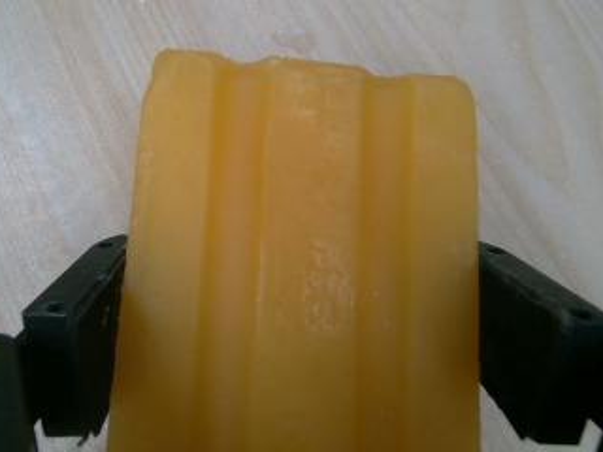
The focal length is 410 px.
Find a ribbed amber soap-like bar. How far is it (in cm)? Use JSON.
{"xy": [298, 343], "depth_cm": 6.9}
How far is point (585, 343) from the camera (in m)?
0.06
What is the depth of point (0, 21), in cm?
11.3
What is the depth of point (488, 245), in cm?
8.4
